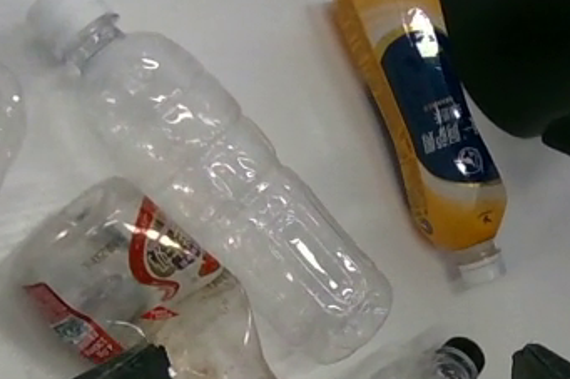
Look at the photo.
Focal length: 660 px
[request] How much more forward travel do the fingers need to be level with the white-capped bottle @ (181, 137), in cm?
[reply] 14.7 cm forward.
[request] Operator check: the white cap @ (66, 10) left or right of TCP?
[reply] Pretty sure it's left.
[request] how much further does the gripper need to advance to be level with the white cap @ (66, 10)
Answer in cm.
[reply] Approx. 17.9 cm.
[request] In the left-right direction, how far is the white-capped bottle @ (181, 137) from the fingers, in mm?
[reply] About 74 mm to the left.
